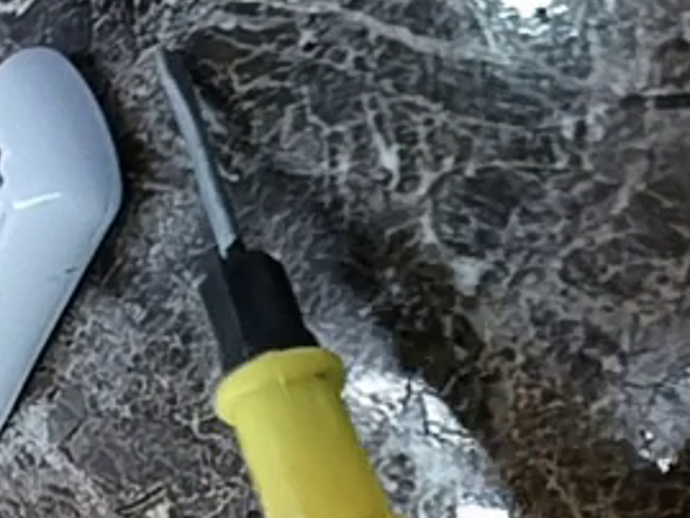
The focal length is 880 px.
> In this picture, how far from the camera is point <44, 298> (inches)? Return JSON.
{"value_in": 7.1}
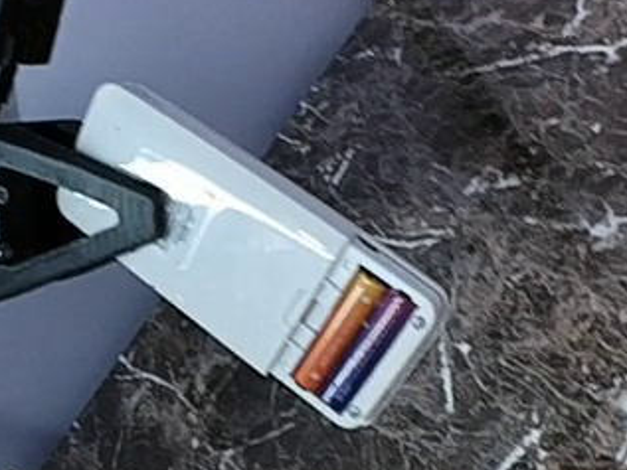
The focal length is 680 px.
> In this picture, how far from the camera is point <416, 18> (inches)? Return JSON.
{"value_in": 25.7}
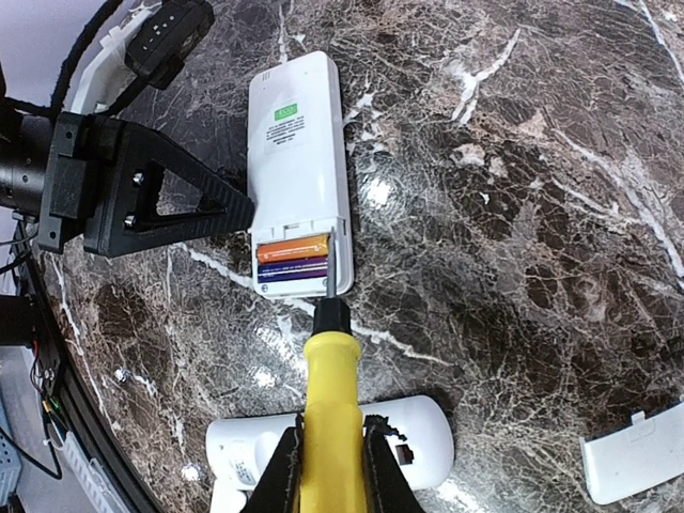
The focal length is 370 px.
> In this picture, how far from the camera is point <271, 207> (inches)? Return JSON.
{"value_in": 7.4}
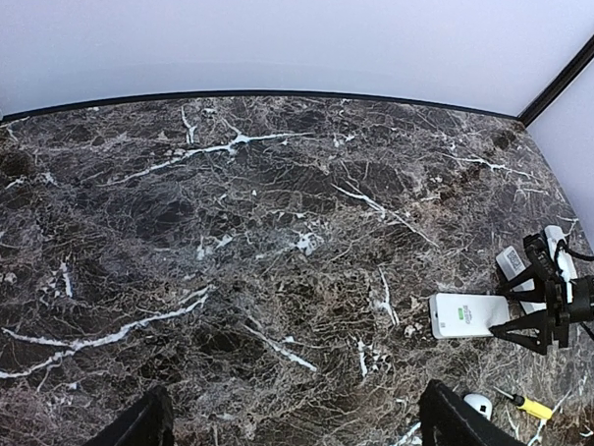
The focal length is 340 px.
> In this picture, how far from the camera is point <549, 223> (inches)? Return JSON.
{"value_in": 21.9}
